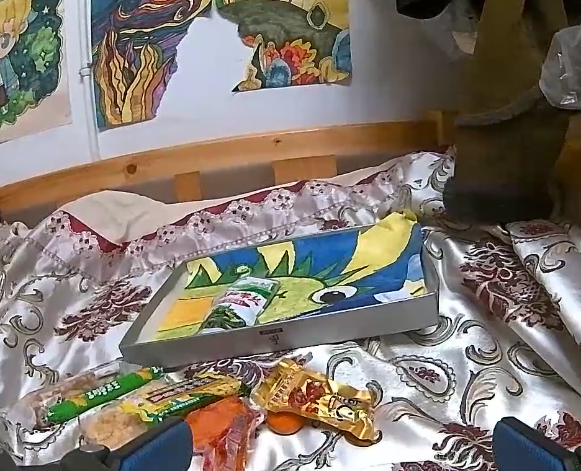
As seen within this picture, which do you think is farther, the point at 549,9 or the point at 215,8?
the point at 215,8

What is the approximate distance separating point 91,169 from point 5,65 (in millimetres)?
351

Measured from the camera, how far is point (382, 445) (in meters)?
0.337

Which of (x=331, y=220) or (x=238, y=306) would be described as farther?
(x=331, y=220)

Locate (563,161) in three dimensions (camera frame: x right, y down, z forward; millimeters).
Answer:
(365, -115, 553)

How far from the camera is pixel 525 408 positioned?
1.107 feet

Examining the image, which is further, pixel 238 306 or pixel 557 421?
pixel 238 306

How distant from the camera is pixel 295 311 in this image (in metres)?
0.544

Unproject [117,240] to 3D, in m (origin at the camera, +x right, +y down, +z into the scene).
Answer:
(-0.315, 0.001, 0.806)

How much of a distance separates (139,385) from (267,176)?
1.724 feet

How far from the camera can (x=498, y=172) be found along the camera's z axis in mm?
507

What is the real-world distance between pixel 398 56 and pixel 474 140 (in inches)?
18.75

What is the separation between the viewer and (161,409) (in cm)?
35.2

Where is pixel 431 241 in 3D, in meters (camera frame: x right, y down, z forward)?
(0.185, 0.005, 0.596)

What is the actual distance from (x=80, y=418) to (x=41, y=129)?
0.727 metres

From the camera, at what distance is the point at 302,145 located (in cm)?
88.6

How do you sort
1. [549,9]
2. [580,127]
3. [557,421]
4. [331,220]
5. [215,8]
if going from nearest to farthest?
[557,421], [549,9], [580,127], [331,220], [215,8]

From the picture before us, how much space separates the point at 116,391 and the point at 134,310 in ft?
0.702

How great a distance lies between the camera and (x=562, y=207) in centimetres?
55.0

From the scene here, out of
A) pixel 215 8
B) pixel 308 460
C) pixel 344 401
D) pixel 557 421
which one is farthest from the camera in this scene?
pixel 215 8

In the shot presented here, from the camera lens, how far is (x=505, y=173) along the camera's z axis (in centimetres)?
50.6

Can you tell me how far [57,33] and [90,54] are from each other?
10.1cm

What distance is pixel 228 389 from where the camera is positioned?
0.398 meters
